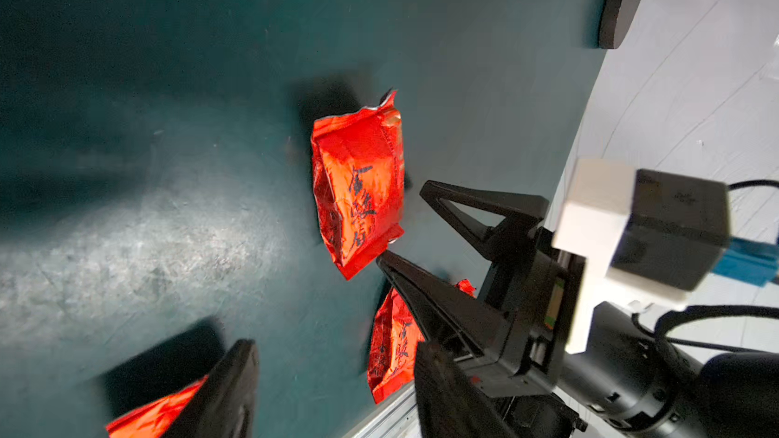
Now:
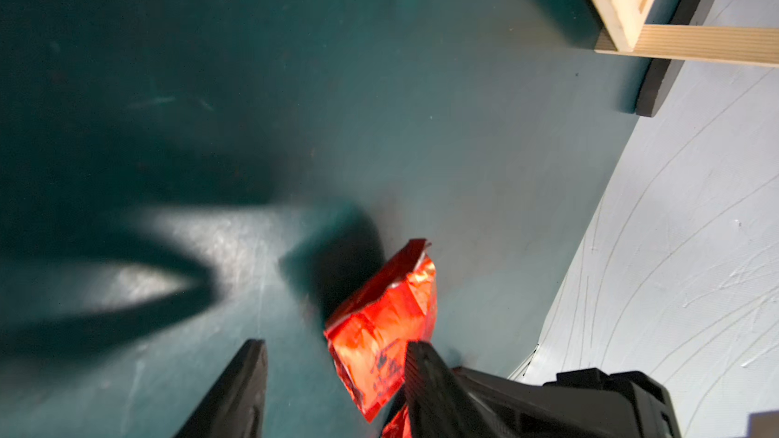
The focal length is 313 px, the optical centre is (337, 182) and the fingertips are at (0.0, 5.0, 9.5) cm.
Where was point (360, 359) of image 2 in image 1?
[340, 171]
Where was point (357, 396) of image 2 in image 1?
[336, 222]
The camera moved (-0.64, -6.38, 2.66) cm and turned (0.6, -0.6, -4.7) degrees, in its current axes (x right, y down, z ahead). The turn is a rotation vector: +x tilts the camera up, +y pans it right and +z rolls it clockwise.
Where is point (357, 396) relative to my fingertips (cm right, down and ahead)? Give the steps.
Match in image 1: (336, 222)
Lens distortion: small
Corrected for the turn = (336, 222) rotated by (-0.6, 0.6, 4.7) degrees = (336, 225)
Disparity in y = 225 - 396 = -171 px
Pixels from centre = 225 - 182 = 43 px
Depth = (focal length · move down - pixels from centre · move ahead) / disparity = (313 · (-6.38) - 43 · 2.66) / (-171) = (-1996.94 - 114.38) / (-171) = -2111.32 / (-171) = 12.3 cm
Right of the camera ≈ 0.8 cm
Down from the camera ≈ 7.9 cm
Offset = (right, down, depth) - fingertips = (0.8, 7.9, 12.3) - (0.0, 5.0, 9.5) = (0.8, 2.9, 2.8) cm
Is that point where the fingertips would close? no
